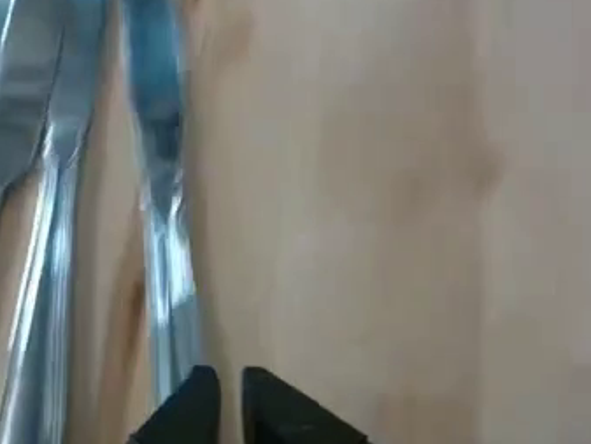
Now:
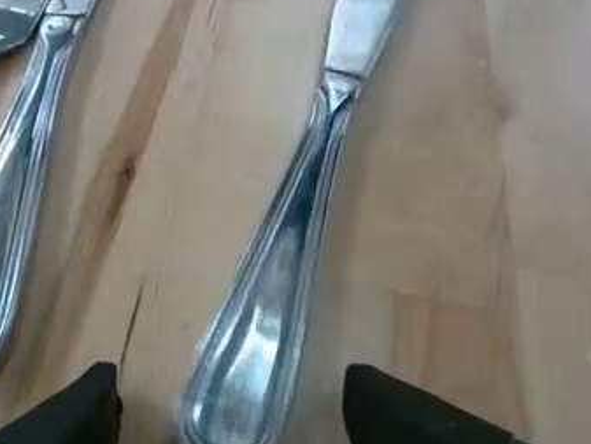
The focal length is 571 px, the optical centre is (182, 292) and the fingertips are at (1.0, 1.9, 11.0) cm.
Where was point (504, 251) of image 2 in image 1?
[477, 341]
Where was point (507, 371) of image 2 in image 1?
out of view
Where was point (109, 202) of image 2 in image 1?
[127, 331]
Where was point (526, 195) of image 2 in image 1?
[502, 276]
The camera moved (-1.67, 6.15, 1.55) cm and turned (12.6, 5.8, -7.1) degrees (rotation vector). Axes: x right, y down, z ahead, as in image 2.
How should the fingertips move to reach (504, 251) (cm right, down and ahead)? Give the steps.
Same point in image 1: (477, 341)
Lens distortion: small
With the camera's turn undone = (477, 341) rotated by (-12.6, -5.8, 7.1) degrees = (404, 500)
Disparity in y = 500 − 251 = 249 px
Pixels from centre = 500 − 292 = 208 px
Depth = (focal length × move down − pixels from centre × move ahead) ÷ disparity = (571 × 6.15 − 208 × 1.55) ÷ 249 = (3511.65 − 322.4) ÷ 249 = 3189.25 ÷ 249 = 12.8 cm
Right of the camera = (x − centre x) × depth ÷ focal length = (504 − 182) × 12.8 ÷ 571 = 7.2 cm
Down from the camera = (y − centre y) × depth ÷ focal length = (251 − 292) × 12.8 ÷ 571 = -0.9 cm
Offset = (right, down, depth) − fingertips = (7.2, -0.9, 12.8) − (1.0, 1.9, 11.0) = (6.2, -2.8, 1.8) cm
If I closed now, would that point be between the fingertips? no
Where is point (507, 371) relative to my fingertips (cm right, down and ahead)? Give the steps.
Same point in image 1: out of view, so can't triangulate
Depth by eye ≈ 11.4 cm
Right of the camera = (x − centre x) × depth ÷ focal length = (507 − 182) × 11.4 ÷ 571 = 6.5 cm
Down from the camera = (y − centre y) × depth ÷ focal length = (371 − 292) × 11.4 ÷ 571 = 1.6 cm
Offset = (right, down, depth) − fingertips = (6.5, 1.6, 11.4) − (1.0, 1.9, 11.0) = (5.5, -0.3, 0.4) cm
If I closed now, would that point be between the fingertips? no
